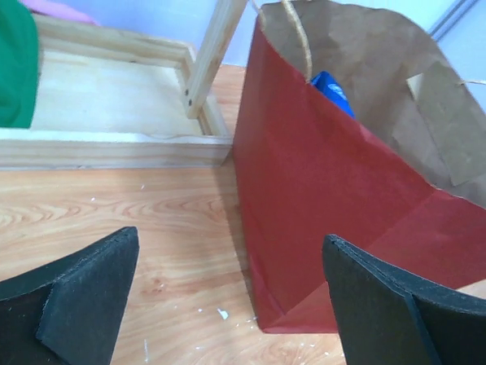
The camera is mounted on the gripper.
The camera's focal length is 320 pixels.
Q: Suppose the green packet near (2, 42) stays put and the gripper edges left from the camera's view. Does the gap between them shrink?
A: Yes.
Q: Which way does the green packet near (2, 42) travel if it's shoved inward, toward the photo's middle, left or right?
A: Right.
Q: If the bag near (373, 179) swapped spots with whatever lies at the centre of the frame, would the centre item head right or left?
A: Right.
